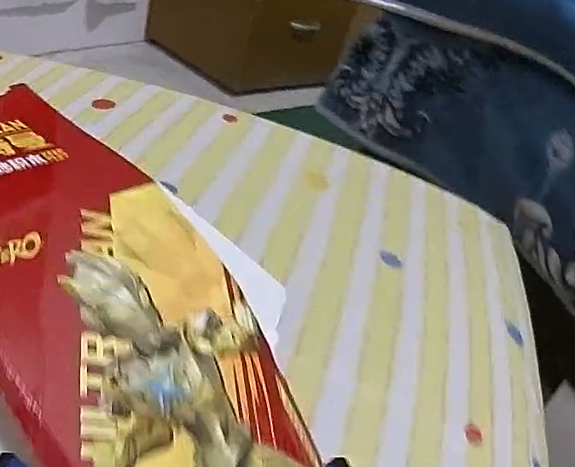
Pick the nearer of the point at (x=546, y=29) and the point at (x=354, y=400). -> The point at (x=354, y=400).
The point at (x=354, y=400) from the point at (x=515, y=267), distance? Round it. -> About 20 centimeters.
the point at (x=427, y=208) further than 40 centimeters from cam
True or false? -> False.
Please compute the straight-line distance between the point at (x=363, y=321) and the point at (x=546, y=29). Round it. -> About 30 centimeters.
